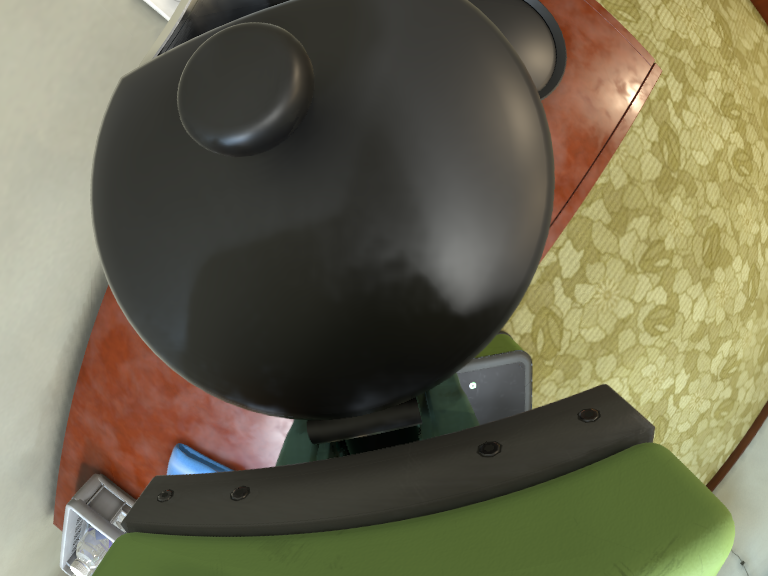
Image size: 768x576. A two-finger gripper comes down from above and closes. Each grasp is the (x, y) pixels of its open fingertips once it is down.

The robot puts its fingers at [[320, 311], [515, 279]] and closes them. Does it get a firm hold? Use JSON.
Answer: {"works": false, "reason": "misses"}

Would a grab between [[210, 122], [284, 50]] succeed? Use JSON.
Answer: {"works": false, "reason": "too_narrow"}

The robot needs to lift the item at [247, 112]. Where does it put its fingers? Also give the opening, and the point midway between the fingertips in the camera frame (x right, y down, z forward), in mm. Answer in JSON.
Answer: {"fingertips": [[164, 114], [379, 104]], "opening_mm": 44, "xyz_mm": [-23, -35, 62]}

